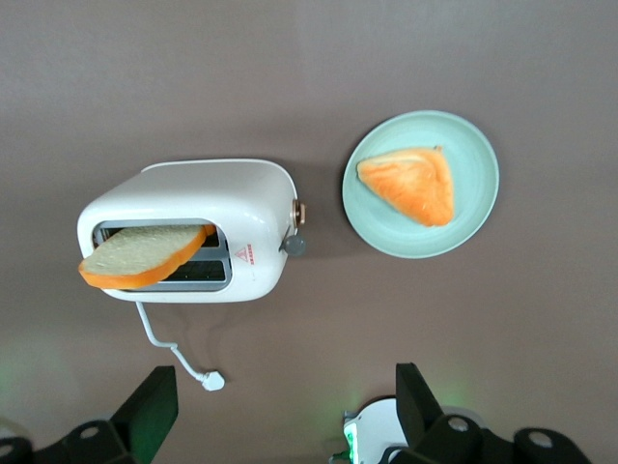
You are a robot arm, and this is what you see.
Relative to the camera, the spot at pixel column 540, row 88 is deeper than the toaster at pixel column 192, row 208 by 73mm.
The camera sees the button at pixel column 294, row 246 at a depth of 402mm.
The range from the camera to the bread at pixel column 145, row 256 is 353mm.
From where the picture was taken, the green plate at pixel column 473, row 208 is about 507mm away.
